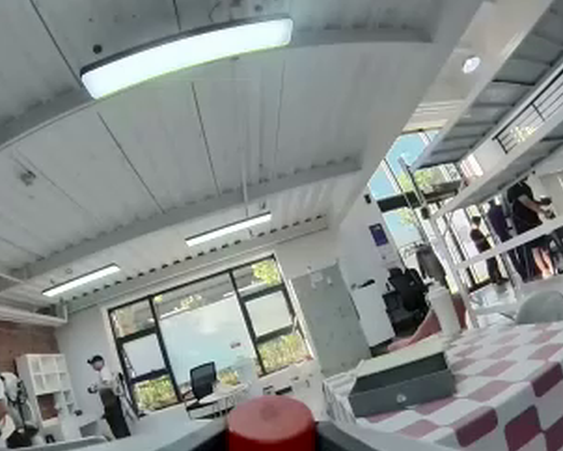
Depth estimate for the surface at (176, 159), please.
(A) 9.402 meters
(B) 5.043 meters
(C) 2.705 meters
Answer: (C)
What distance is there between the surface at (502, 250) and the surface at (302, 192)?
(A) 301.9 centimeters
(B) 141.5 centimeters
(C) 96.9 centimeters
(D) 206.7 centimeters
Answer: (A)
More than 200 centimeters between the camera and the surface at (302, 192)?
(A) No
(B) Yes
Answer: (B)
